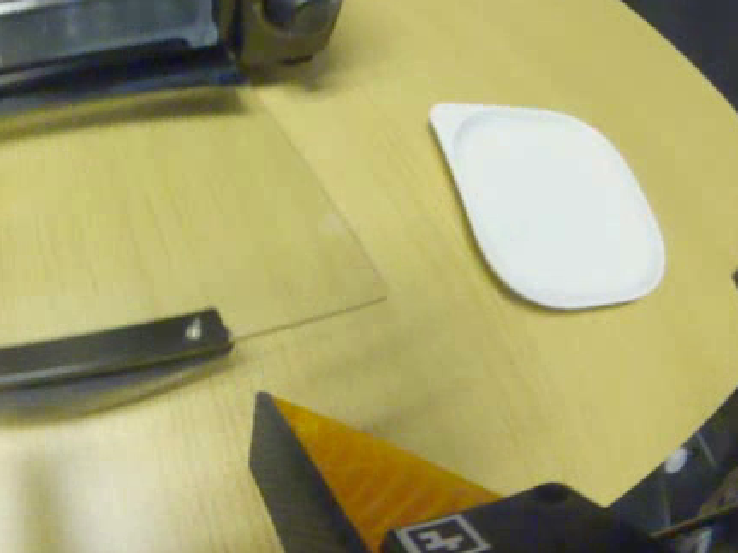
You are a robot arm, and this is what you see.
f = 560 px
Can you tell if the spot at column 483, row 380 is more than 40 centimeters away from the camera? True or false?
Answer: False
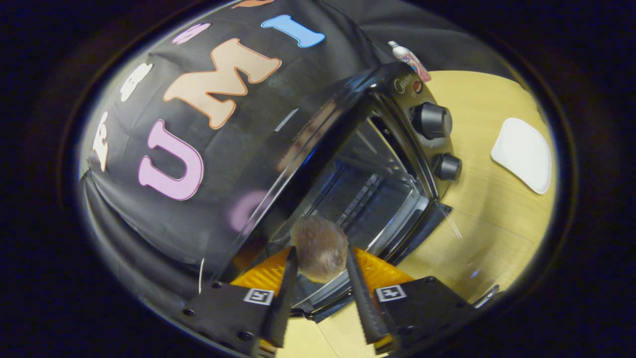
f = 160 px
Can you tell if the spot at column 322, row 252 is more than 30 centimeters away from the camera? True or false?
Answer: False
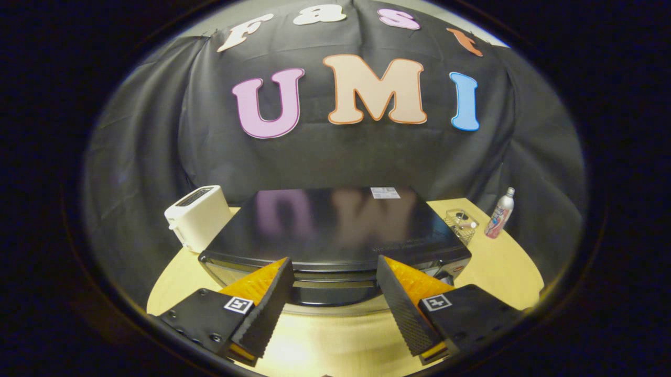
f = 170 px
Can you tell if the spot at column 202, row 159 is more than 110 centimeters away from the camera? True or false?
Answer: False
